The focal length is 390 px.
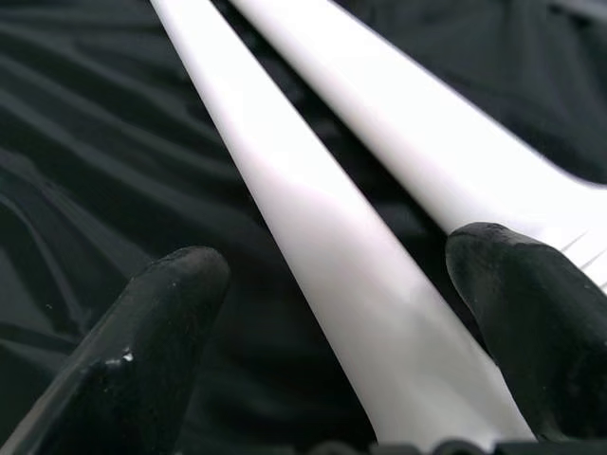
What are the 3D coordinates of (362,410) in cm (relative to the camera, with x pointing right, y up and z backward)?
(1.8, -5.7, -11.5)

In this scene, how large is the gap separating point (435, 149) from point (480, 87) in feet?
0.221

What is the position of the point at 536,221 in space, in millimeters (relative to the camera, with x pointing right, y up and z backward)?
(72, 1, -118)

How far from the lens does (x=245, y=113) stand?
0.165m

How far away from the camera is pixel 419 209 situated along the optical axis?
16.1 cm

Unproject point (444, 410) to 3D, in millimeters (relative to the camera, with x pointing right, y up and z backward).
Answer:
(36, -48, -96)

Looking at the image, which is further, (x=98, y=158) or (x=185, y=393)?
(x=98, y=158)

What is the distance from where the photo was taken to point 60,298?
163mm

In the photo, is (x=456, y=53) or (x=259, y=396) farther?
(x=456, y=53)

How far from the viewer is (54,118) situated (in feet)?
0.795

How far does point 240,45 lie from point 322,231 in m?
0.120

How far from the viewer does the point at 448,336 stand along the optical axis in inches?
4.14

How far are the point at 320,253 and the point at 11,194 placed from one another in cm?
18.5

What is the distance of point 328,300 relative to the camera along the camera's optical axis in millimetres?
127

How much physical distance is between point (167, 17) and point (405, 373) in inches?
8.59

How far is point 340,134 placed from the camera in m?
0.187

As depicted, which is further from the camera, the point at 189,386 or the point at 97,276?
the point at 97,276

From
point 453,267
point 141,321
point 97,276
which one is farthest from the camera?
point 97,276

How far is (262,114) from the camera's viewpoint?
164 millimetres

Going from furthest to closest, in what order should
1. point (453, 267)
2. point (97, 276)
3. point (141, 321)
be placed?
point (97, 276)
point (453, 267)
point (141, 321)

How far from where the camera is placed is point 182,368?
72 millimetres

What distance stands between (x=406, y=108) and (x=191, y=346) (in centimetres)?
12.9

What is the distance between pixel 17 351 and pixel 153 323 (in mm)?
133
